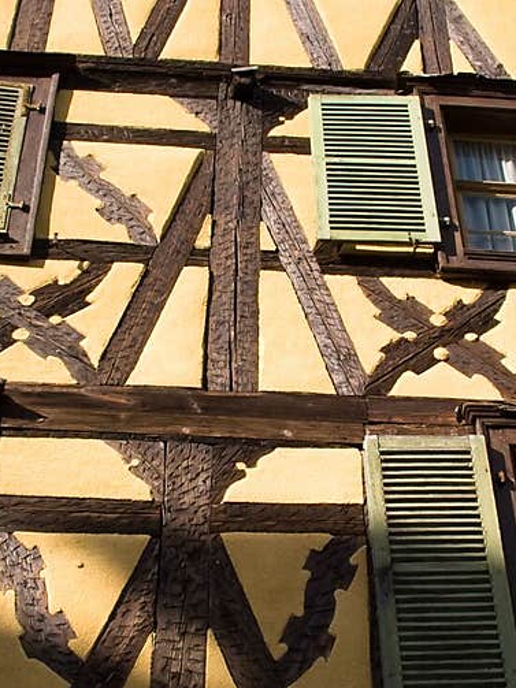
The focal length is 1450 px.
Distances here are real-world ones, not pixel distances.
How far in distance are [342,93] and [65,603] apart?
377 centimetres

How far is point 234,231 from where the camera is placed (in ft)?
24.2

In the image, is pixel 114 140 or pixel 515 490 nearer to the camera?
pixel 515 490

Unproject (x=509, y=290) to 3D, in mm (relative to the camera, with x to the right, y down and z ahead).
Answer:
(1271, -271, 7300)

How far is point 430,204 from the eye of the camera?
301 inches

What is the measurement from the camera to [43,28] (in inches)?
340

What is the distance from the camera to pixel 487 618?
579 centimetres

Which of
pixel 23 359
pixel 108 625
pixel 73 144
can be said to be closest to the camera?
pixel 108 625

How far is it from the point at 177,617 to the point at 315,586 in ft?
1.89

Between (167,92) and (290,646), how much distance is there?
3.69m

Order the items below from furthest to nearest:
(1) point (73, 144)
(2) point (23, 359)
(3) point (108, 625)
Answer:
(1) point (73, 144)
(2) point (23, 359)
(3) point (108, 625)

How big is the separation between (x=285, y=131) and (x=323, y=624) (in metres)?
3.25

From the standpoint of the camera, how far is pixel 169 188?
759cm

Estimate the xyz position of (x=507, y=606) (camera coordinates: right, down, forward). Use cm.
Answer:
(100, 105, 584)

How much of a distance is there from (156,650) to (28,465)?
3.56 feet

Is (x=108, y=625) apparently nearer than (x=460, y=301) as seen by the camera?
Yes

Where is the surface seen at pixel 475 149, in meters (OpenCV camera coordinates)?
(1.27, -1.14, 8.43)

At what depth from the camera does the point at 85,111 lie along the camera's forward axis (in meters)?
8.10

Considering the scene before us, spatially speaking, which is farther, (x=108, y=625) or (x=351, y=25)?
(x=351, y=25)

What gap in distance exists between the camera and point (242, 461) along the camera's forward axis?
20.7 ft

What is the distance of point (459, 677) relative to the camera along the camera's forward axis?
5.63 meters

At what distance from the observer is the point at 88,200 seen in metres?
7.54

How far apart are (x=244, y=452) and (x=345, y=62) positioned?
10.6 feet
